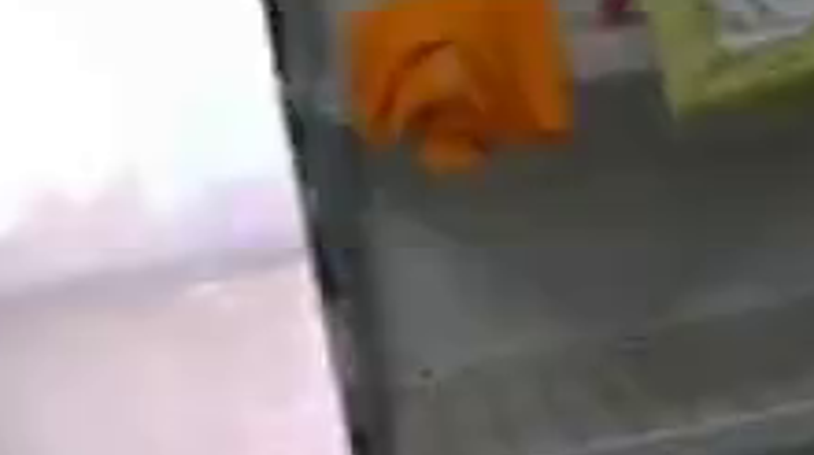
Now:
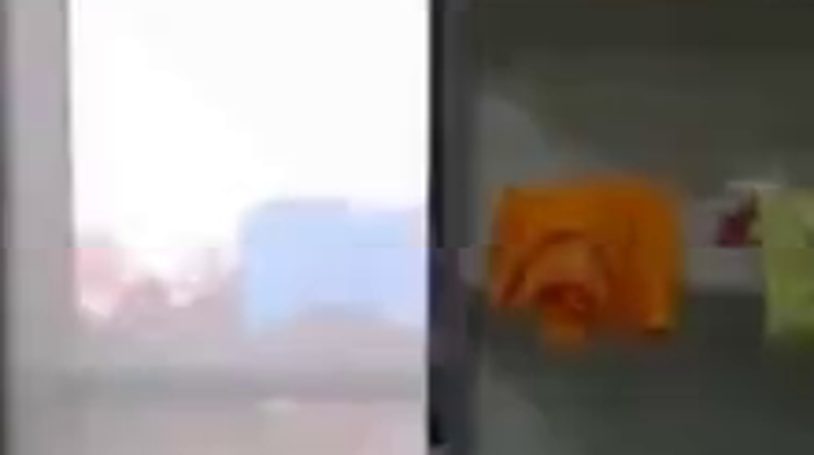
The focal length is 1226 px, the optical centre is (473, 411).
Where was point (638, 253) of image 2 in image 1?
[516, 52]
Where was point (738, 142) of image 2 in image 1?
out of view
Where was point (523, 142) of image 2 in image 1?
out of view
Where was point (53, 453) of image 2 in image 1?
out of view
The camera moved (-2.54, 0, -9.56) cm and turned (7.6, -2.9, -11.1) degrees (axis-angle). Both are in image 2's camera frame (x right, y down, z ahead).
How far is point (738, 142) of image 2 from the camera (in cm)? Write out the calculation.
Same point in image 1: out of view, so can't triangulate
Depth ≈ 155.7 cm
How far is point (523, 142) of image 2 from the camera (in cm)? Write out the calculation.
Same point in image 1: out of view, so can't triangulate
Depth ≈ 155.9 cm
